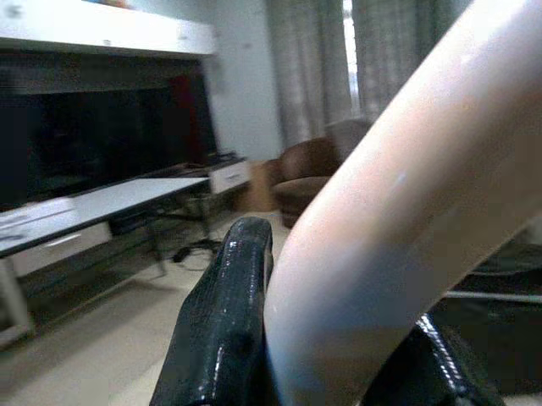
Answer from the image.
Let me know the depth of point (367,390).
6.2 cm.
Which is the more faraway one, point (264,224) or point (216,293)?
Point (264,224).
How far does the camera sit from point (490,161)?
5.3 cm.
What's the z-distance of point (399,344) from the camera?
6.1 cm.
